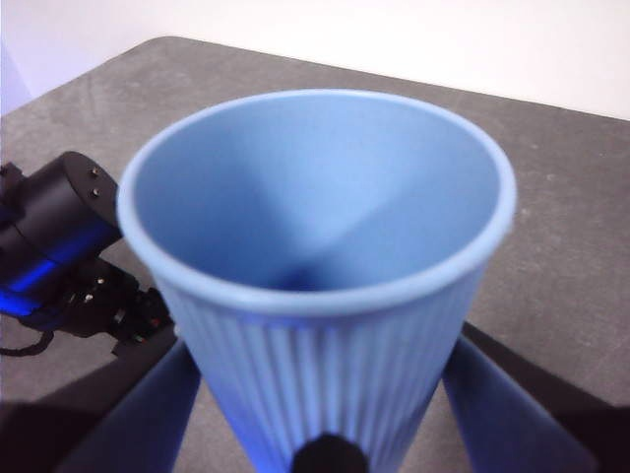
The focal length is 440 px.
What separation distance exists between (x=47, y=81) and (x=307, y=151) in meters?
1.269

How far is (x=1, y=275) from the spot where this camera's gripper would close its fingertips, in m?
0.260

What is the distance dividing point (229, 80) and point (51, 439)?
0.832 meters

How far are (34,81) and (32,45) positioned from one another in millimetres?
99

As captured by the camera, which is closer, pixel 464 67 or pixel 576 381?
pixel 576 381

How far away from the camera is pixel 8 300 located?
0.980 ft

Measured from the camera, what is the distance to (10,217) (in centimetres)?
28.1

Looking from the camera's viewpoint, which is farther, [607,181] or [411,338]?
[607,181]

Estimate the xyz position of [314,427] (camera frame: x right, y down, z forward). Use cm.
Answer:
(-0.2, 3.5, 8.2)

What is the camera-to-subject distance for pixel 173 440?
104 millimetres

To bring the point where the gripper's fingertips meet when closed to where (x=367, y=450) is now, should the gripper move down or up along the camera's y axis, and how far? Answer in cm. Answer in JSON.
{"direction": "down", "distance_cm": 1.9}

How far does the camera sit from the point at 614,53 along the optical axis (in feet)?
2.051

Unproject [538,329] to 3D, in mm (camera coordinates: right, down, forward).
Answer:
(208, 91, 430)

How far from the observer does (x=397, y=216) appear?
0.121m

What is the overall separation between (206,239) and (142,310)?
29.6 centimetres

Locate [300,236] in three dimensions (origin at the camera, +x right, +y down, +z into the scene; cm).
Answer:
(-0.7, 0.1, 13.6)

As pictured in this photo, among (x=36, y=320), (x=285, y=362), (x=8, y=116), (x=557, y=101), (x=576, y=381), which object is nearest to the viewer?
(x=285, y=362)

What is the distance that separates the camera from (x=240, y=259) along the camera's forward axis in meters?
0.128

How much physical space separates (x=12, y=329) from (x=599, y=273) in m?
0.612

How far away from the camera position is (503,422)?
3.60 inches

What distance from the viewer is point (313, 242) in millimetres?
138

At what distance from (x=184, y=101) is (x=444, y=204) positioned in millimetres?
751

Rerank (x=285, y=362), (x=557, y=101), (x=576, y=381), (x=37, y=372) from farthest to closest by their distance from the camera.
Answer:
(x=557, y=101) > (x=37, y=372) > (x=576, y=381) > (x=285, y=362)

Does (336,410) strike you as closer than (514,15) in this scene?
Yes

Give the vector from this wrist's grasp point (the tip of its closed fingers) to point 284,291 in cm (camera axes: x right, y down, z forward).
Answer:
(-1.2, -0.8, 1.0)

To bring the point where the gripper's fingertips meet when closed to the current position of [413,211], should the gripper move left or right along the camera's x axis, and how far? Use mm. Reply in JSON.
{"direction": "right", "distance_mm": 24}

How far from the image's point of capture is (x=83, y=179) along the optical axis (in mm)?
302
